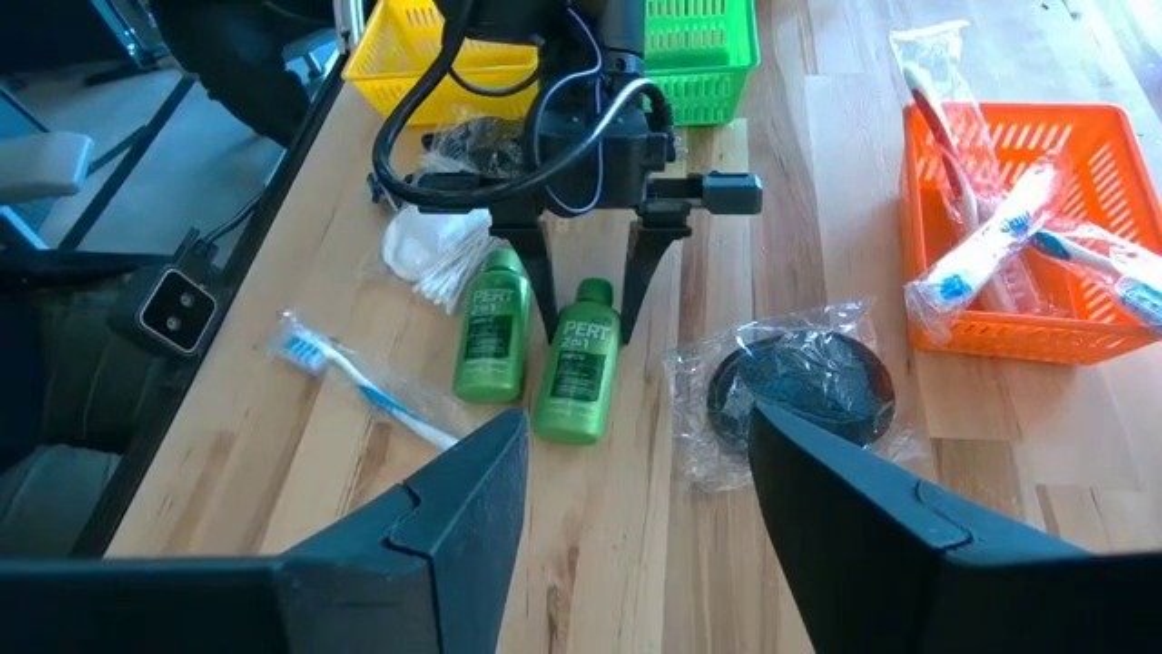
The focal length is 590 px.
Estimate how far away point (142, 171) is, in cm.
184.0
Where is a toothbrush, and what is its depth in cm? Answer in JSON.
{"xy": [304, 347], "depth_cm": 36.5}
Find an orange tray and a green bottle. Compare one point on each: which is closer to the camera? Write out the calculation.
Orange tray: pixel (1083, 336), depth ≈ 27.3 cm
Green bottle: pixel (571, 415), depth ≈ 31.0 cm
Comparison: 27.3 < 31.0
Closer to the camera: orange tray
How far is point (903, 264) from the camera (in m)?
0.35
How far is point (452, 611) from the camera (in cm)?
6.4
